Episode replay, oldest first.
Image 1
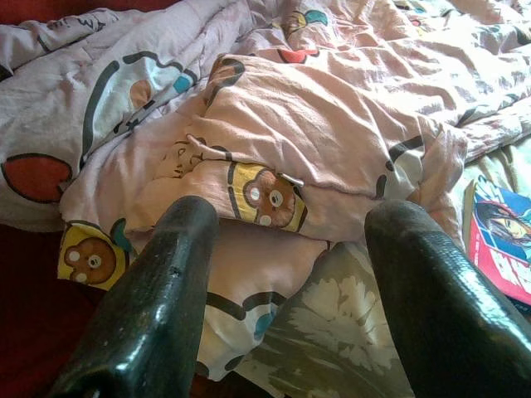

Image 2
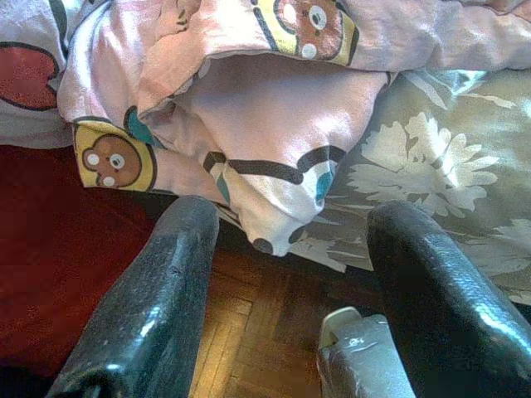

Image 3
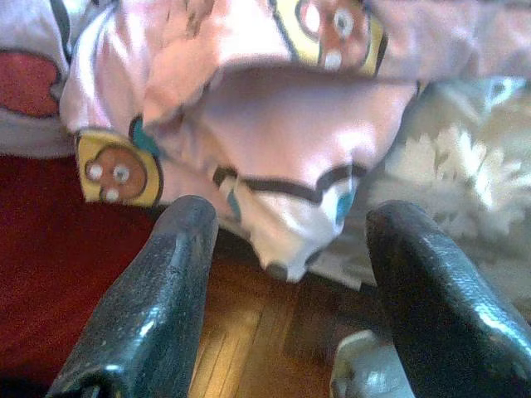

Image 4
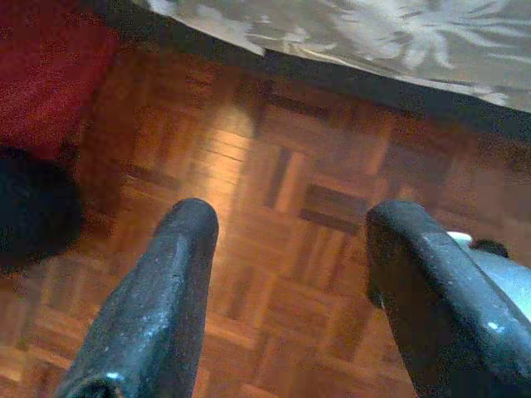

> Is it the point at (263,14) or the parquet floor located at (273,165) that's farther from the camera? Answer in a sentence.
The parquet floor located at (273,165), it's more distant.
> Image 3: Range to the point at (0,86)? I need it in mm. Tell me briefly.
About 262 millimetres.
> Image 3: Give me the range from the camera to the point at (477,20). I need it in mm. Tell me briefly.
193 millimetres or so.
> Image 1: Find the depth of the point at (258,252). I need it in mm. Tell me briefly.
Somewhere near 284 millimetres.
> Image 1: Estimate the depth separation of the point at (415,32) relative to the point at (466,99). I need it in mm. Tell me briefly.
Looks like 169 millimetres.
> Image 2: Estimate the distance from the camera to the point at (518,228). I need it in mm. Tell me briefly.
Roughly 268 millimetres from the viewpoint.
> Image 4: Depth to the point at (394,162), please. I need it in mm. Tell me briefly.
654 millimetres.
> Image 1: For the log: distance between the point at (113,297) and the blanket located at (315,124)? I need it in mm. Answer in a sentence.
They're about 259 millimetres apart.
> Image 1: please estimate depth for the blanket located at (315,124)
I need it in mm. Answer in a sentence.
That's 296 millimetres.
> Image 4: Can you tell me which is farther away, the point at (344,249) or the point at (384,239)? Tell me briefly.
Farther: the point at (344,249)
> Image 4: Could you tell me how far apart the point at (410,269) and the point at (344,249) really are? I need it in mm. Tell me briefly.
622 millimetres
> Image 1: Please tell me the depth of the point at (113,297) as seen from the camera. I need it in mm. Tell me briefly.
About 62 millimetres.
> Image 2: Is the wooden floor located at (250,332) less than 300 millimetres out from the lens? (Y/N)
N
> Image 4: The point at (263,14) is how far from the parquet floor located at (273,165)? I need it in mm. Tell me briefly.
Around 311 millimetres, point to point.
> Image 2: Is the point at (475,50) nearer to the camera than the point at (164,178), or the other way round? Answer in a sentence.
The point at (475,50) is closest.
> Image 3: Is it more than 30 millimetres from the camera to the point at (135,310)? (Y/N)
Y
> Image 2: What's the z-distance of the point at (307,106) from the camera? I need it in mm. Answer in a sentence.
It's roughly 223 millimetres from the lens.
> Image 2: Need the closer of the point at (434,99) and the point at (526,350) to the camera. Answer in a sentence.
The closer one is the point at (526,350).
